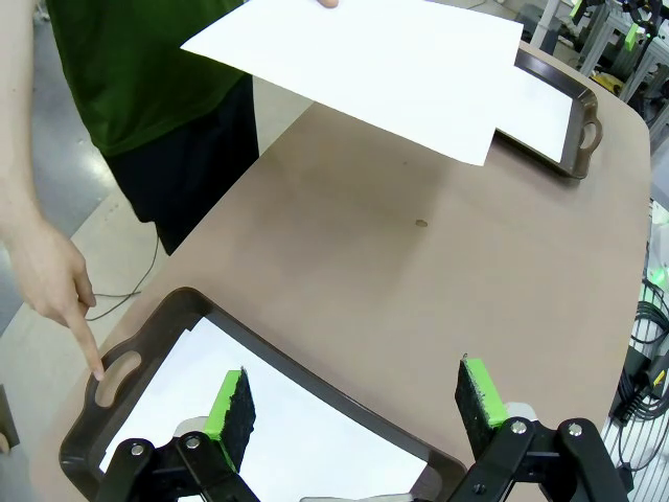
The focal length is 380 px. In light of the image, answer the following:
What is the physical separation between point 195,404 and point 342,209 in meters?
0.29

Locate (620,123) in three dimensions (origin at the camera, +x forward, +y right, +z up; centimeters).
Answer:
(59.3, 60.3, 27.6)

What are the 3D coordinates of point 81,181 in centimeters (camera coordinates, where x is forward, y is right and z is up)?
(154.4, -123.2, 36.4)

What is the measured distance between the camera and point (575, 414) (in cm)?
37.5

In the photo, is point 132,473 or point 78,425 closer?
point 132,473

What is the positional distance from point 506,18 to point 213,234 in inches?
109.51

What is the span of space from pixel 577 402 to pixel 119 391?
22.00 inches

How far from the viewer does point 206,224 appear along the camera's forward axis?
0.47 meters

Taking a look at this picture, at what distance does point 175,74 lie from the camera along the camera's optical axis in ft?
1.57

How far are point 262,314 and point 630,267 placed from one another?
0.55 metres

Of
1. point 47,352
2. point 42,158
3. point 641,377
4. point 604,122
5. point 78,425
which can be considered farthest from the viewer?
point 42,158

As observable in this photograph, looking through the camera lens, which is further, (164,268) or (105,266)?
(105,266)

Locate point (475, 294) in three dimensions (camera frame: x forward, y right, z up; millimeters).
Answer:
(439, 174, -47)

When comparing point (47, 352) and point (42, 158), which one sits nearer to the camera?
point (47, 352)

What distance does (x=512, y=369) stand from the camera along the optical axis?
1.314ft

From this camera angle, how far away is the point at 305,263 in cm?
45.1

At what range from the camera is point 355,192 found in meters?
0.49

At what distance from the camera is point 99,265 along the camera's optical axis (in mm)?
1373

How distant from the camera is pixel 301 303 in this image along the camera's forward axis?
16.92 inches

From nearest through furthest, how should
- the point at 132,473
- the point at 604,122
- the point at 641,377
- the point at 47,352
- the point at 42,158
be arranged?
the point at 132,473
the point at 641,377
the point at 604,122
the point at 47,352
the point at 42,158

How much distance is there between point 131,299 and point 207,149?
36.99 inches

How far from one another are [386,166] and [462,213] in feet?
0.40

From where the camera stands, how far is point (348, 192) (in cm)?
49.3
